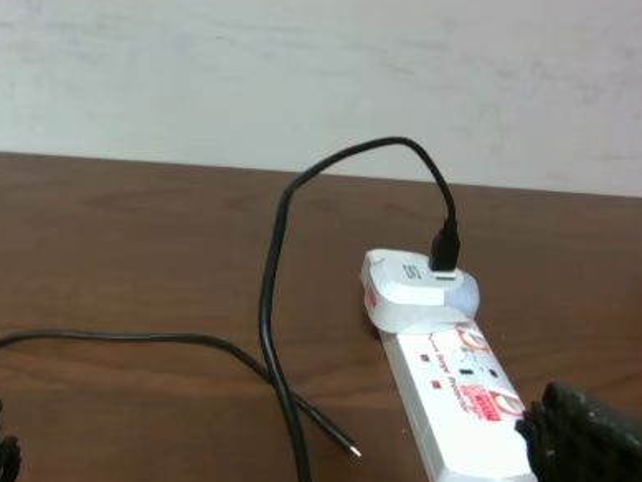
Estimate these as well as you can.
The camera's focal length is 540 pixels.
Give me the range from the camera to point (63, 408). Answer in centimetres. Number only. 28.1
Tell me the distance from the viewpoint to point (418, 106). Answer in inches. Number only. 23.6
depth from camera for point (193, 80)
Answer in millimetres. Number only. 544
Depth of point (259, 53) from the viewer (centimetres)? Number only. 54.1
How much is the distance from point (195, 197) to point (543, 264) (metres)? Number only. 0.324
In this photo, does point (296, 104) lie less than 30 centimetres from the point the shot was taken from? no
